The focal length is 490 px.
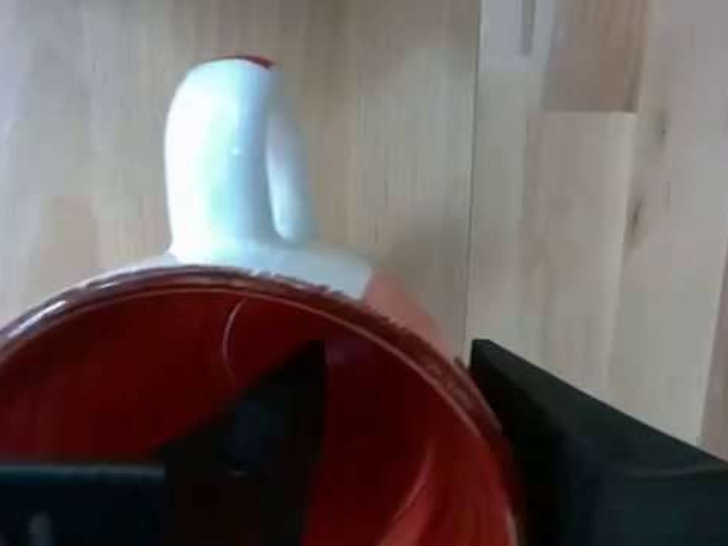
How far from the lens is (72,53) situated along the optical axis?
0.156m

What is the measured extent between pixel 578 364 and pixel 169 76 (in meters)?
0.197

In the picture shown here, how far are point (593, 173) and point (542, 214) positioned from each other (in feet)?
0.086

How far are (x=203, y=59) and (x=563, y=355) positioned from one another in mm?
183

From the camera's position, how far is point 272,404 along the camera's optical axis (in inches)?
2.89

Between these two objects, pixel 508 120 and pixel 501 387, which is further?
pixel 508 120

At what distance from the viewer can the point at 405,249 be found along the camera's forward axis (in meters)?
0.165

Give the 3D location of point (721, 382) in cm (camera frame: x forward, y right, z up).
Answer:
(21.5, 15.7, -4.9)

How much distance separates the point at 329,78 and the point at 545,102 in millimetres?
94

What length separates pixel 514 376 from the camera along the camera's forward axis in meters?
0.085

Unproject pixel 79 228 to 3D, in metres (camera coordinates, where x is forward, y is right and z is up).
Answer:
(0.165, -0.097, 0.015)

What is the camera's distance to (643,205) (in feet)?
0.668

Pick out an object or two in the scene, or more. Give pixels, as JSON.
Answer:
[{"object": "white handle", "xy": [228, 152]}, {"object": "red mug", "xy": [175, 349]}]

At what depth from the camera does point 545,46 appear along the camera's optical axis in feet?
0.637

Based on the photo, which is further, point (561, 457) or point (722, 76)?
point (722, 76)

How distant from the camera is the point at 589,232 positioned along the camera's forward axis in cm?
20.6

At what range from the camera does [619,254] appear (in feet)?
0.679

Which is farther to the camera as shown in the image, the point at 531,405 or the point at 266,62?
the point at 266,62
